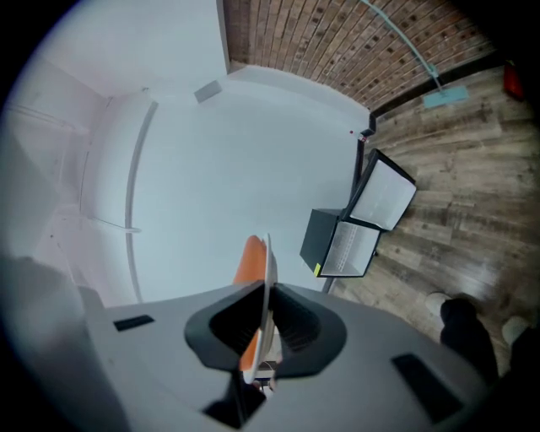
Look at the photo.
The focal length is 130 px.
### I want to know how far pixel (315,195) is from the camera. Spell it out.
One thousand twenty-eight millimetres

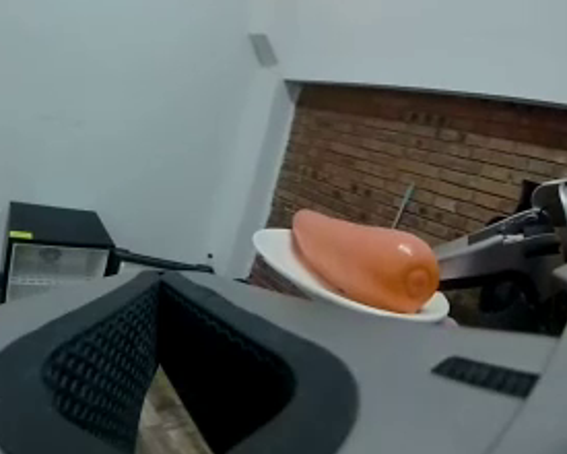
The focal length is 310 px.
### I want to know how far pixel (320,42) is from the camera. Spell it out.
One thousand five hundred seventy-one millimetres

